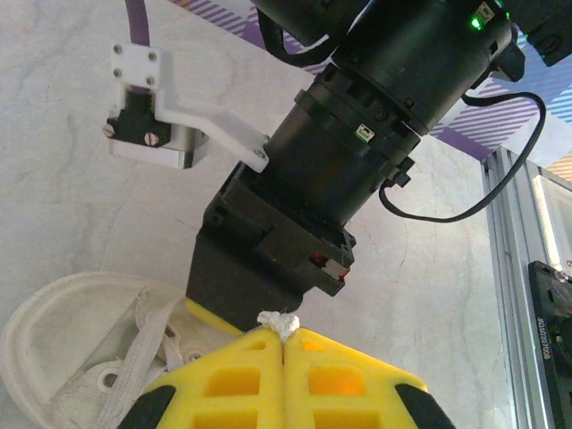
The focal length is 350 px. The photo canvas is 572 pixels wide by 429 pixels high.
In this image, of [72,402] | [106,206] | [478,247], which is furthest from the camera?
[478,247]

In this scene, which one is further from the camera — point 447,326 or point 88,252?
point 447,326

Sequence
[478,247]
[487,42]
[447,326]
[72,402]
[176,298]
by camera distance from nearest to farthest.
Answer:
[487,42] → [72,402] → [176,298] → [447,326] → [478,247]

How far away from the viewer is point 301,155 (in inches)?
5.90

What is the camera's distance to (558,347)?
0.345 m

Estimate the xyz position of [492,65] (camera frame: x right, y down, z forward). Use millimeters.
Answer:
(85, -60, 139)

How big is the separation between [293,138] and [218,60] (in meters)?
0.323

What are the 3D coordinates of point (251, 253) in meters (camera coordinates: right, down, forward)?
(-0.014, 0.018, 0.164)

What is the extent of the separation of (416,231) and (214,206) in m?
0.290

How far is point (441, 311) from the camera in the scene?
1.108 ft

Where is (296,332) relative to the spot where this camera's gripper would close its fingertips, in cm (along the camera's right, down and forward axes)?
(0.3, -0.7, -0.6)

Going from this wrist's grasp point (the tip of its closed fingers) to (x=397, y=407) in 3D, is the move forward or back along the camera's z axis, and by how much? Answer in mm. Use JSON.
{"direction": "back", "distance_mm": 36}

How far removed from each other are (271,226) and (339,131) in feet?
0.155

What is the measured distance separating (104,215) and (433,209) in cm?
35.0

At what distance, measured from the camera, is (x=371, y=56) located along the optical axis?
0.436ft

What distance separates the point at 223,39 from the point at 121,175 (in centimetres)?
25.4

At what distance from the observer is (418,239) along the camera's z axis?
0.379m

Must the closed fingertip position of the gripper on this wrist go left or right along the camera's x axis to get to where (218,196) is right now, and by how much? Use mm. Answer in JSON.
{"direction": "left", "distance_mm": 29}

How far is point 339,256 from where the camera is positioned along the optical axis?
0.474ft

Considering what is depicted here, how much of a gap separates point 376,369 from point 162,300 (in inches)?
6.63

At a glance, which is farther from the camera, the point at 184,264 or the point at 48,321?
the point at 184,264

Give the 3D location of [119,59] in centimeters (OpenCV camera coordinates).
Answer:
(-6.7, -6.4, 14.3)

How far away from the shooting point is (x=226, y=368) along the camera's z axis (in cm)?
7.1

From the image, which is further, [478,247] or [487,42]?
[478,247]

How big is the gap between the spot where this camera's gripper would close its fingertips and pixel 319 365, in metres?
0.023

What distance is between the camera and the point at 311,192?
0.500 ft

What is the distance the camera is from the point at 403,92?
0.134 meters
